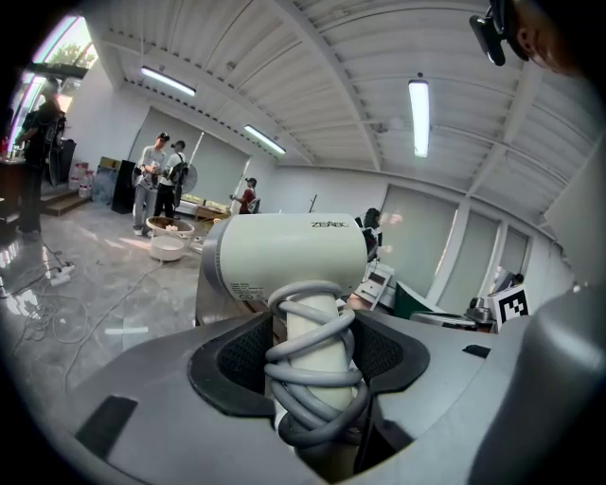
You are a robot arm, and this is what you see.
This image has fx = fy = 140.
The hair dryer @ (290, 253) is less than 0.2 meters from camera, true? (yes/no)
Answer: yes
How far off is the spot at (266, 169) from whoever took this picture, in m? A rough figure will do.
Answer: 4.9 meters
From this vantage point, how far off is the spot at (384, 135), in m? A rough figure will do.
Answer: 2.0 meters
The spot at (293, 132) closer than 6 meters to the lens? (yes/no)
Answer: yes
